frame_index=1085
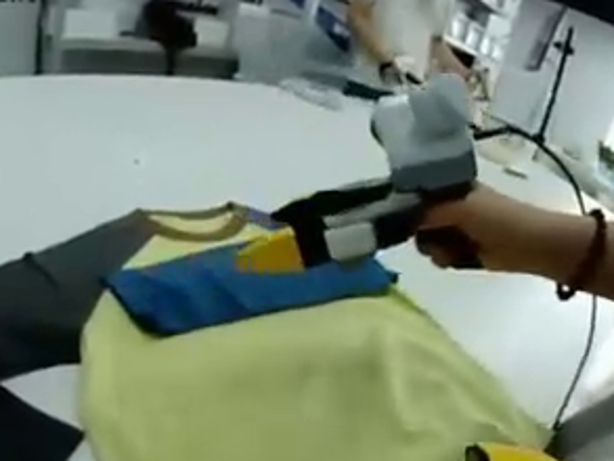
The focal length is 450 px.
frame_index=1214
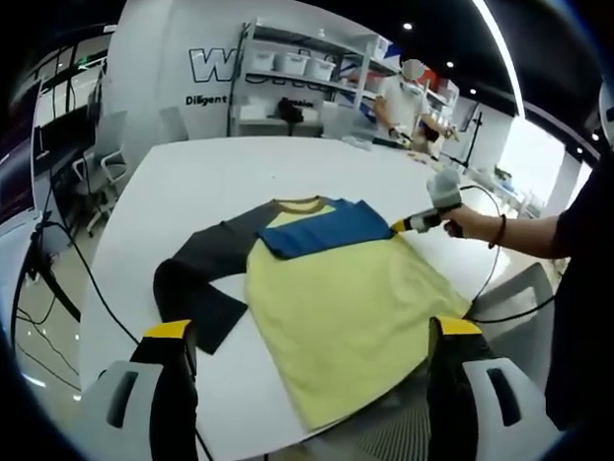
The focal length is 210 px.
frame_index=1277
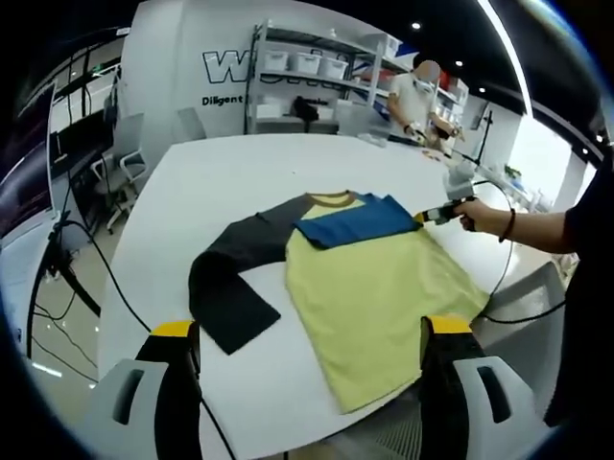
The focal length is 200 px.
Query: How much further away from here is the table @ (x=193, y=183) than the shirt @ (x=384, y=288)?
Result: 19.8 cm.
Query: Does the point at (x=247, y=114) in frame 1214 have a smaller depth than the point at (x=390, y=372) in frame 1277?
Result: No.
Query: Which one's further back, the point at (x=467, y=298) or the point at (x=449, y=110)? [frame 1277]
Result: The point at (x=449, y=110).
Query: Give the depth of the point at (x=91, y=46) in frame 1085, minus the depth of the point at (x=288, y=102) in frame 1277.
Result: -40.9 cm.
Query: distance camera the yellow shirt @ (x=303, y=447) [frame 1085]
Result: 27.5 cm.
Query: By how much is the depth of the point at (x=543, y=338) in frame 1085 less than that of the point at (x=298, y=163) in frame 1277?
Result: 17.0 cm.
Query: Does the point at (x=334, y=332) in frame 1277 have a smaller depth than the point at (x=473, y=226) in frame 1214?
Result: Yes.
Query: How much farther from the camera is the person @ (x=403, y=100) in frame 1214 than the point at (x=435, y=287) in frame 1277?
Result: 105.4 cm.
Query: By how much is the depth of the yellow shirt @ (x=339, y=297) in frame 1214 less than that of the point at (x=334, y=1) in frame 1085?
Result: 308.1 cm.
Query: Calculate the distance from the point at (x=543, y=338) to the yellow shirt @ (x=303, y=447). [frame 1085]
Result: 39.6 cm.
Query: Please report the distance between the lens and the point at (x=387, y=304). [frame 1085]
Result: 45.6 cm.
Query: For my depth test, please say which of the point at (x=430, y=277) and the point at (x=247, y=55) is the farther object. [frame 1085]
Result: The point at (x=247, y=55).
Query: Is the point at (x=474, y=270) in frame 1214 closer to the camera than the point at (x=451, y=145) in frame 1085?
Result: No.
